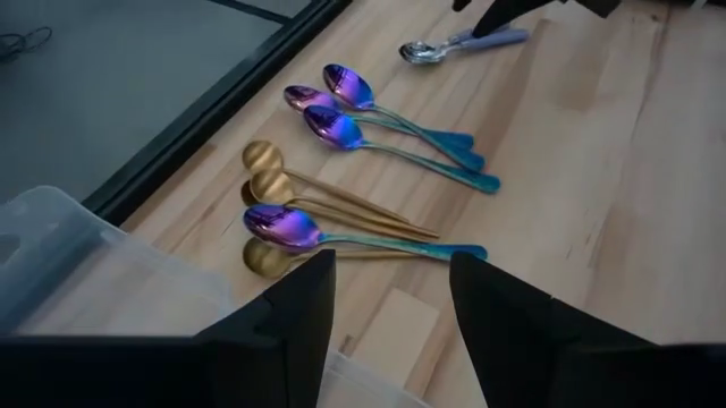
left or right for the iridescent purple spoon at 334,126 Left, as far as I can tell.
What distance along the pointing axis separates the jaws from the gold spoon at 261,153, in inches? The gold spoon at 261,153: 10.2 inches.
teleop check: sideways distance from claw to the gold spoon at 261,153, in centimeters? It comes to 11.3 centimeters left.
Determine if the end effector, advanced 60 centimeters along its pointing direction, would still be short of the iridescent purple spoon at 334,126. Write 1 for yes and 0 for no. 0
